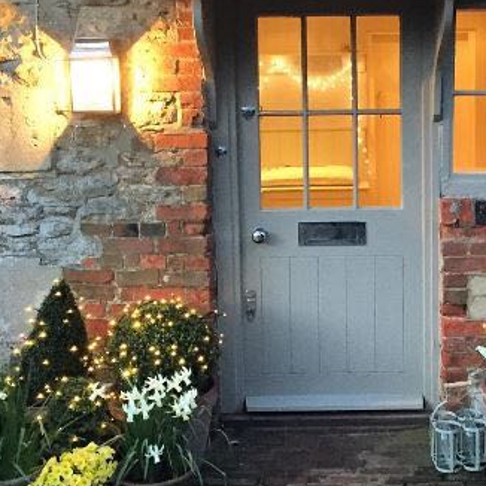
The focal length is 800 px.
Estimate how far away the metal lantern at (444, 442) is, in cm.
412.5
